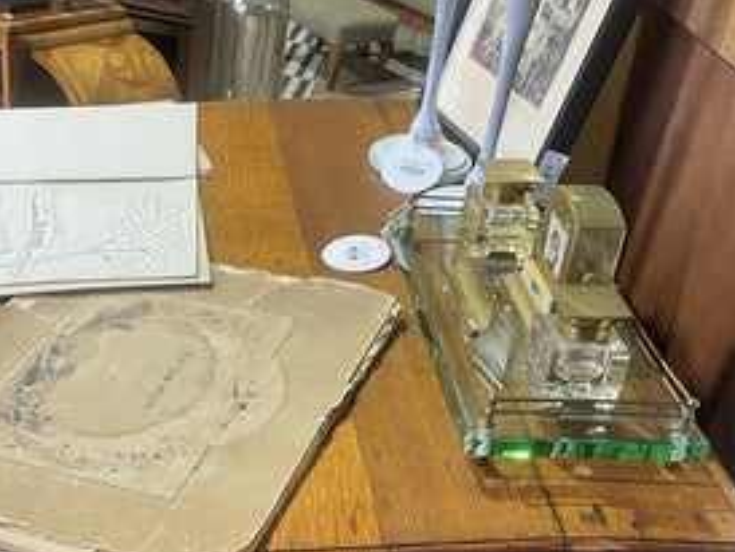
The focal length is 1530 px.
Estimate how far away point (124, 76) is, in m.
2.200
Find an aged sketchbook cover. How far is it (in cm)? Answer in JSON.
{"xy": [116, 427], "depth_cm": 93.8}
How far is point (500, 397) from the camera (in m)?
0.945
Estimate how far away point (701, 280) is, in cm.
109.3
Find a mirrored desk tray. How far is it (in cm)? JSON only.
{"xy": [505, 379], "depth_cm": 97.4}
